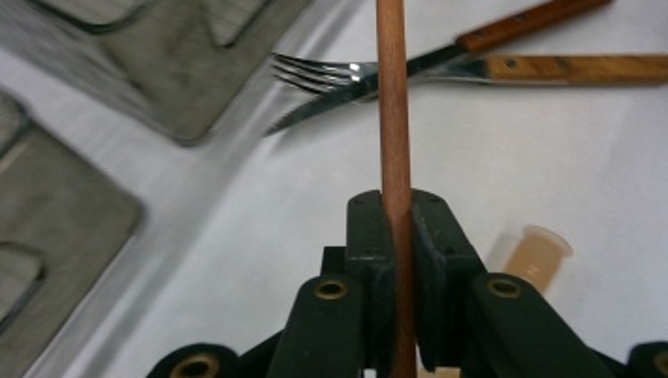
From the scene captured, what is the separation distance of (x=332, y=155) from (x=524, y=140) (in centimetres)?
9.3

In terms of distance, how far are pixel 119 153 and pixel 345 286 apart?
0.532 feet

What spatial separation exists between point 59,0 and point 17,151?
0.049 m

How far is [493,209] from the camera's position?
179mm

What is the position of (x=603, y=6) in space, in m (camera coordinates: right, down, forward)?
(0.153, -0.104, 0.223)

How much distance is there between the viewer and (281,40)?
214 millimetres

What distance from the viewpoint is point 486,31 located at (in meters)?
0.202

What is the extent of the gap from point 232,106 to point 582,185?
0.170 meters

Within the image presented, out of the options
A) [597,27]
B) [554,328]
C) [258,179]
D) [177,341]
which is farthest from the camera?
[597,27]

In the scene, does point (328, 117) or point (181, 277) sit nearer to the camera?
point (181, 277)

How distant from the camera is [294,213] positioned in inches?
7.13

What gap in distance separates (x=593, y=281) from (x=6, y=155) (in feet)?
0.686

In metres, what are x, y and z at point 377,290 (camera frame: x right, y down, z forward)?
(0.008, 0.019, 0.076)

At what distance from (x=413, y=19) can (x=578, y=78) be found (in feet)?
0.296

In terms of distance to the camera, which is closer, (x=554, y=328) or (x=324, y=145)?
(x=554, y=328)

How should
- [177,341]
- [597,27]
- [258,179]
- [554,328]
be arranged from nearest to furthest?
[554,328] → [177,341] → [258,179] → [597,27]

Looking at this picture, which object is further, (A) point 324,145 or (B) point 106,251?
(A) point 324,145

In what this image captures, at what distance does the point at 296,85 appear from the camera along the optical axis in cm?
20.4

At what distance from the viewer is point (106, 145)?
19.5 centimetres

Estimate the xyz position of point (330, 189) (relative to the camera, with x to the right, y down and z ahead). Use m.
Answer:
(-0.001, 0.000, 0.185)

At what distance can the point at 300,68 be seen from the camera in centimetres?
20.4

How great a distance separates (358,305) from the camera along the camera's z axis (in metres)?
0.066

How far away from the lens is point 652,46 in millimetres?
212
